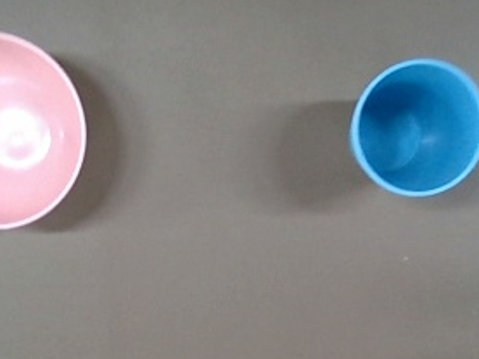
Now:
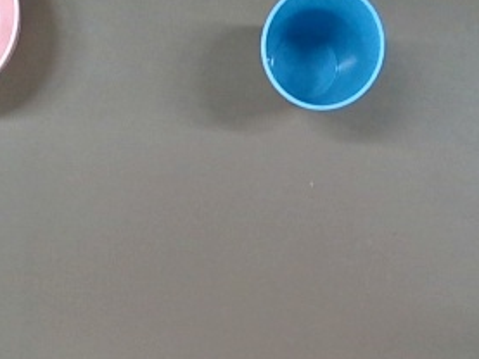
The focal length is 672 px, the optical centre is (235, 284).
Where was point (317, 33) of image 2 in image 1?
[395, 101]
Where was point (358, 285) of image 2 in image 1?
[467, 358]
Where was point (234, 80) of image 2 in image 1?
[312, 160]
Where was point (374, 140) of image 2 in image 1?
[468, 204]
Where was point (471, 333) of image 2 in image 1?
out of view
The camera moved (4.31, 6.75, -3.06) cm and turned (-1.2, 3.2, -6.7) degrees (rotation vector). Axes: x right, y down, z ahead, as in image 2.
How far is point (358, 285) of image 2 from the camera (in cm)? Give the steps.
In image 1: (467, 358)
Lens distortion: small
With the camera's turn undone = (467, 358) rotated by (1.2, -3.2, 6.7) degrees = (416, 367)
Disparity in y = 367 - 285 = 82 px
Pixels from centre = 367 - 284 = 83 px
Depth = (focal length · move down - pixels from centre · move ahead) / disparity = (672 · 6.75 - 83 · (-3.06)) / 82 = (4536 - (-253.98)) / 82 = 4789.98 / 82 = 58.4 cm
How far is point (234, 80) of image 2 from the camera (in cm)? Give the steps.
In image 1: (312, 160)
Lens distortion: small
With the camera's turn undone = (312, 160) rotated by (1.2, -3.2, 6.7) degrees = (289, 154)
Disparity in y = 154 - 80 = 74 px
Pixels from centre = 154 - 284 = -130 px
Depth = (focal length · move down - pixels from centre · move ahead) / disparity = (672 · 6.75 - (-130) · (-3.06)) / 74 = (4536 - 397.8) / 74 = 4138.2 / 74 = 55.9 cm
